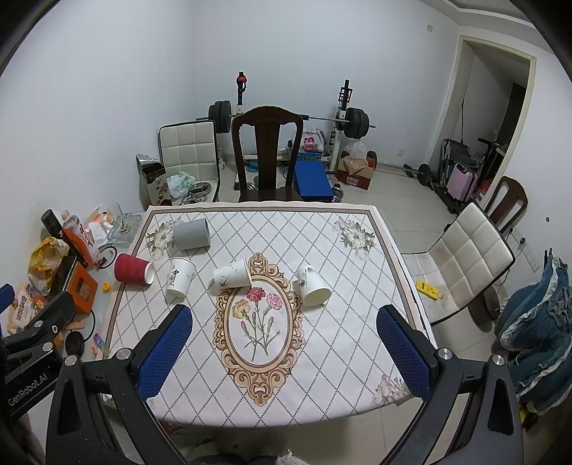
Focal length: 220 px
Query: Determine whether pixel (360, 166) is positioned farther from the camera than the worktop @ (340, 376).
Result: yes
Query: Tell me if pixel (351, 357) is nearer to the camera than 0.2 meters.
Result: no
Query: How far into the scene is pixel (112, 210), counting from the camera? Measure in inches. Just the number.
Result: 26.1
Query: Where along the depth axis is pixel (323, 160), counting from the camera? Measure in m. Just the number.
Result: 2.186
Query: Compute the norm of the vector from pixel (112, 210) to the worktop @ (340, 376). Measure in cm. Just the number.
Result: 93.3
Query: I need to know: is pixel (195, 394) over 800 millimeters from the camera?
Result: no
